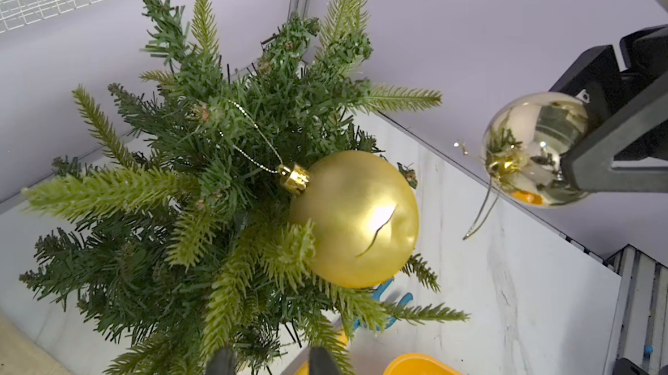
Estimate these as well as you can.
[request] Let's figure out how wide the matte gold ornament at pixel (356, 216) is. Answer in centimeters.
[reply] 4.6
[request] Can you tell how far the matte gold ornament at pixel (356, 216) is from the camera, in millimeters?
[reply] 153
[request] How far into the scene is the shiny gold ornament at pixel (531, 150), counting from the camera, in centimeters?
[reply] 19.9
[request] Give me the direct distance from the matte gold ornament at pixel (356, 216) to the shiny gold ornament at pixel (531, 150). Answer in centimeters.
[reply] 11.3
